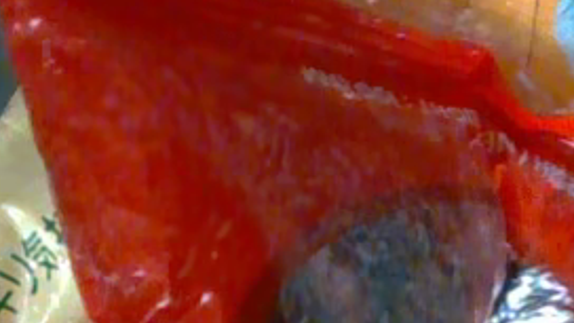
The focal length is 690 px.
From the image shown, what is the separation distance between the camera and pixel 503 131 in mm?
87

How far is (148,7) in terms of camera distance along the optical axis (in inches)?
2.96

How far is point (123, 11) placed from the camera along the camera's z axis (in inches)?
2.91

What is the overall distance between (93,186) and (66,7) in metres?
0.02

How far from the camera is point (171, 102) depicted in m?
0.07

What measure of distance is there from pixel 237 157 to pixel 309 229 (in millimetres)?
10

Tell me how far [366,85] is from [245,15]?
16 millimetres

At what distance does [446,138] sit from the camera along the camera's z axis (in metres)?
0.08

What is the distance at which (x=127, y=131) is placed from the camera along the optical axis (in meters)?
0.07

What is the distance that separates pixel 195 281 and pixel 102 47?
0.03 metres

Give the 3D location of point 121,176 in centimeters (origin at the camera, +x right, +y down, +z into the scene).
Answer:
(-1.6, 0.1, 6.9)

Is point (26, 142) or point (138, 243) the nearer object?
point (138, 243)

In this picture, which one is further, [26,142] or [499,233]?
[26,142]

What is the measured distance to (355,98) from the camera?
0.259 feet

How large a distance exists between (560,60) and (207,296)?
59 millimetres

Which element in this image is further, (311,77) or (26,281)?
(26,281)

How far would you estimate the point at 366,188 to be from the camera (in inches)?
2.91

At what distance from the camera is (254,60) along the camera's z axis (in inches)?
3.02

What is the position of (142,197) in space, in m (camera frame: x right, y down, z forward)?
(-0.014, 0.004, 0.069)

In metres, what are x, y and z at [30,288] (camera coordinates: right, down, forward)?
(-0.040, 0.020, 0.112)
